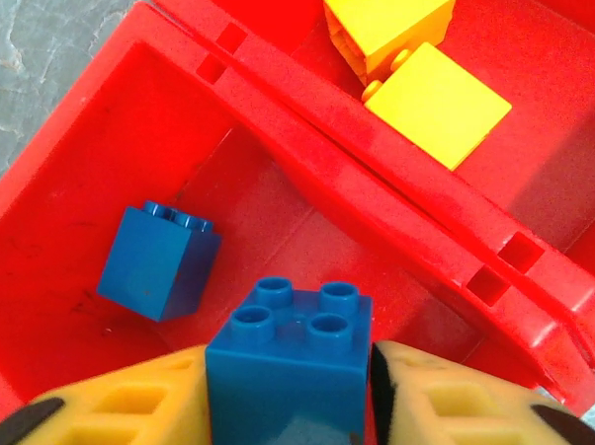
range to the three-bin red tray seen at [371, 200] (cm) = 9.3
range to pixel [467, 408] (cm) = 7.1
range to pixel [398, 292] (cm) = 16.3
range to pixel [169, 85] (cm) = 12.9
